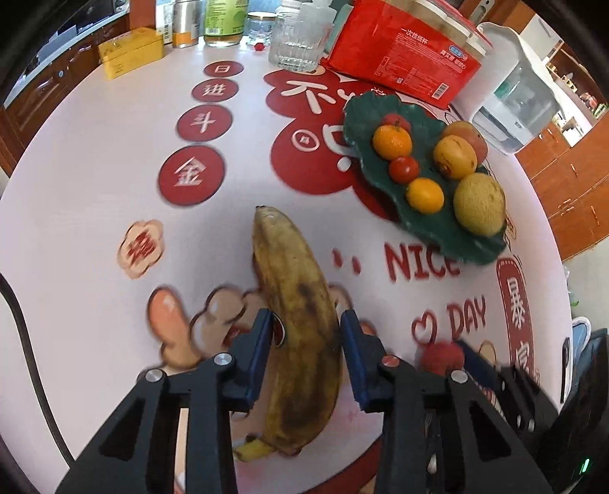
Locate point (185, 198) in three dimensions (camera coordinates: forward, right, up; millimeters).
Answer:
(150, -85, 43)

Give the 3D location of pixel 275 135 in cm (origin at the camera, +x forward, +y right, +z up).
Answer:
(19.3, -2.5, 11.3)

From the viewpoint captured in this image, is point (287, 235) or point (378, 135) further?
point (378, 135)

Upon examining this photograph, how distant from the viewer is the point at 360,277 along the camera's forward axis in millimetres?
162

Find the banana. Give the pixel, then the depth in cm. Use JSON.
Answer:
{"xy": [295, 327], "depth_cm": 10.3}

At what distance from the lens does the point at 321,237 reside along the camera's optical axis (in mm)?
165

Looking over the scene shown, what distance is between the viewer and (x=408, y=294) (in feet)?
0.550

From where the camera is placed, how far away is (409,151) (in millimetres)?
195

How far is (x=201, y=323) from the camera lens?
125 millimetres

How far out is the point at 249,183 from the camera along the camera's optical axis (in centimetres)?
16.7

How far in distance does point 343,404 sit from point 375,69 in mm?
424

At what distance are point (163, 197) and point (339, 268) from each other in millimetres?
138

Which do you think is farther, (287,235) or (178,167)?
(178,167)

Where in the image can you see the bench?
(94,171)

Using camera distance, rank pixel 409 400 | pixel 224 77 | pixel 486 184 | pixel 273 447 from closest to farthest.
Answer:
pixel 409 400
pixel 273 447
pixel 486 184
pixel 224 77

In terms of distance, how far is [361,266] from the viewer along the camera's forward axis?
0.542 ft

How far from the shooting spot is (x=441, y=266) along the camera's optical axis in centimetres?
18.8

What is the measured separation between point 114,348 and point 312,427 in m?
0.125

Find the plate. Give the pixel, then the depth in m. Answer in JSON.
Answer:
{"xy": [365, 160], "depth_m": 0.176}

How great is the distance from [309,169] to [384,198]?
7.1cm
